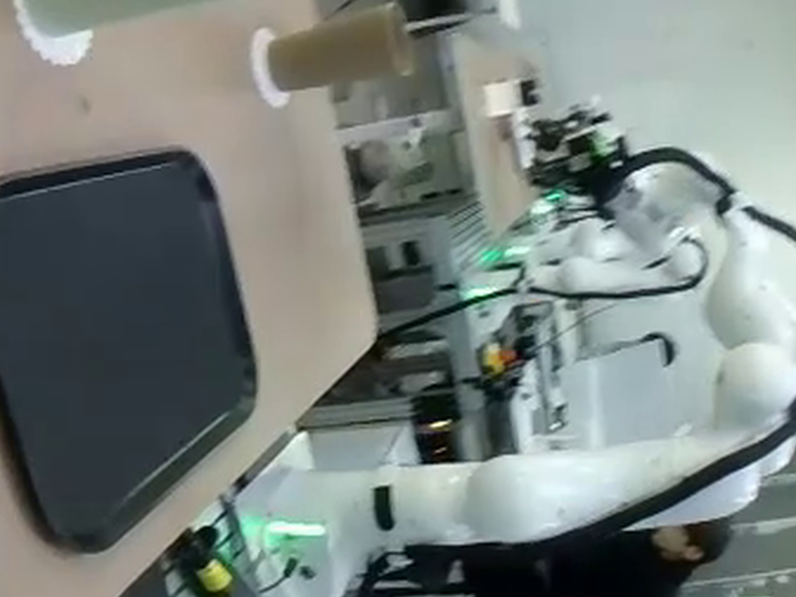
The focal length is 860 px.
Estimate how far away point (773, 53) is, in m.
5.307
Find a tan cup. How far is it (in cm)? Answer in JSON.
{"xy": [361, 43], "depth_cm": 91.3}
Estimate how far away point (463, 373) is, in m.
2.544
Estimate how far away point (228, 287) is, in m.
0.798
